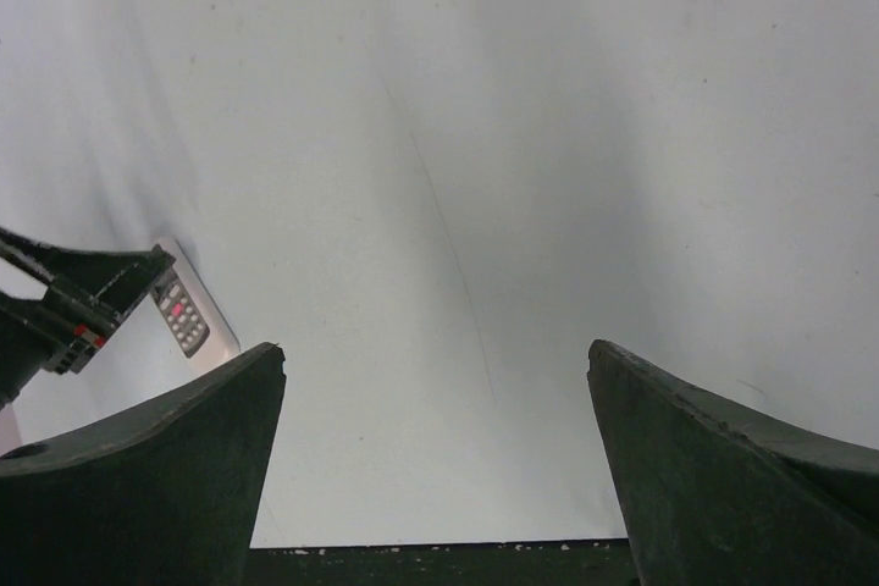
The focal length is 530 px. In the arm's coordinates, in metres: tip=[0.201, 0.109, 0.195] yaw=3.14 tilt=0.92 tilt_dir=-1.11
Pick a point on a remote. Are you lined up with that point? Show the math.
Remote: at (194, 320)
Where the gripper would land if lowered vertically: (597, 300)
Error right in the picture ≈ -0.342 m
Error up in the picture ≈ -0.034 m
Picture right, in the arm's axes = (cos(yaw), sin(yaw)) = (cos(3.14), sin(3.14)) = (-1.000, 0.002)
Picture up, in the arm's axes = (-sin(yaw), cos(yaw)) = (-0.002, -1.000)
Move = error right * picture right + error up * picture up = -0.342 * (-1.000, 0.002) + (-0.034) * (-0.002, -1.000) = (0.342, 0.033) m
New position = tip + move = (0.201, 0.109) + (0.342, 0.033) = (0.543, 0.142) m
Length of the move = sqrt(0.342^2 + 0.033^2) = 0.344 m
Lined up (within 0.02 m)? 0.344 >= 0.02, so no
